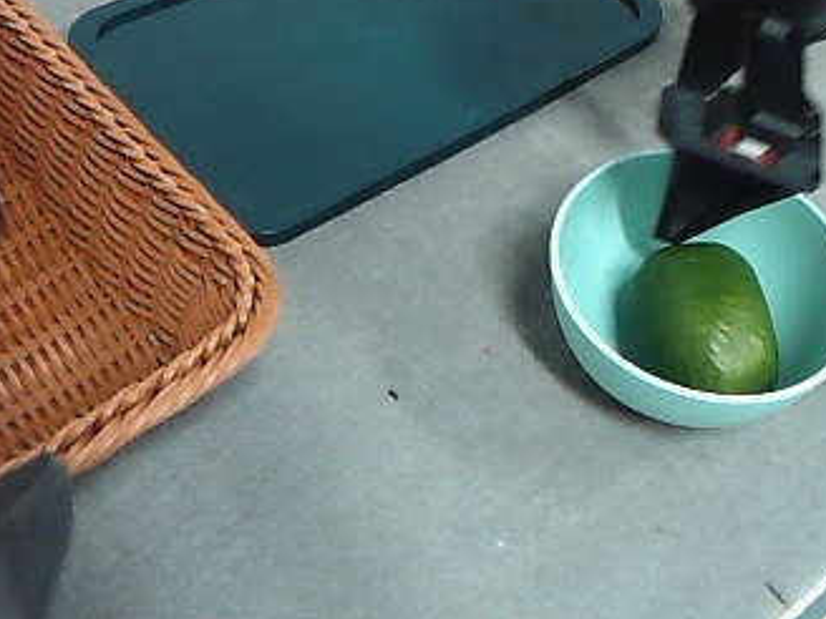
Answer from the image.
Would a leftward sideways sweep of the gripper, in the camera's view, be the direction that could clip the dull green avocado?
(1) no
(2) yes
(1) no
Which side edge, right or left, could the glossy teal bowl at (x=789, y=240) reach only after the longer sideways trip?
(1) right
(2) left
(2) left
